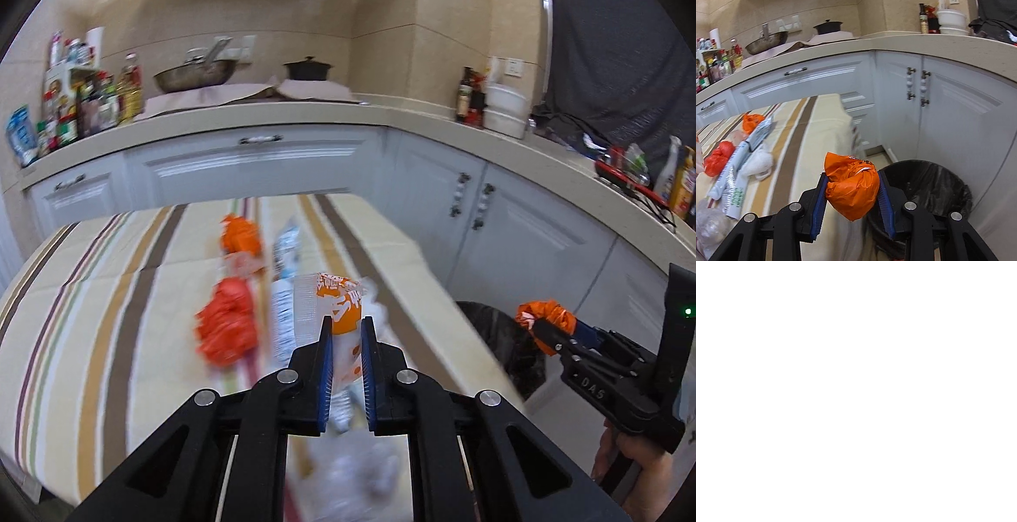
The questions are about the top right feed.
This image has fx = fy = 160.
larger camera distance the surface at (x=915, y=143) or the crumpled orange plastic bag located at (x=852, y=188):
The surface at (x=915, y=143)
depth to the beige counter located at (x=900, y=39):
46.1 centimetres
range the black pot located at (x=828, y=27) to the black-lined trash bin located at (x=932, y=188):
103.4 centimetres
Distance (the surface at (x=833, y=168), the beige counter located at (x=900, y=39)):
51.7 centimetres
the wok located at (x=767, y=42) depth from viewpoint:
72.8 centimetres
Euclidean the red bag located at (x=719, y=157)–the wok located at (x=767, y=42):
83.1 centimetres
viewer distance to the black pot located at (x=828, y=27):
84.8 centimetres
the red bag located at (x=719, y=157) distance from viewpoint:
20.7 centimetres
